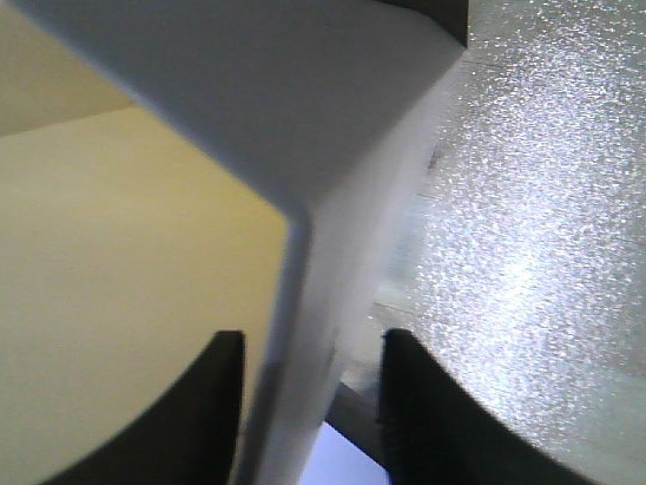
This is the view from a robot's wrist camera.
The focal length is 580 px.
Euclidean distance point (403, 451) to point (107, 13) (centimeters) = 8.3
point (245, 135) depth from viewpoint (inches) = 2.9
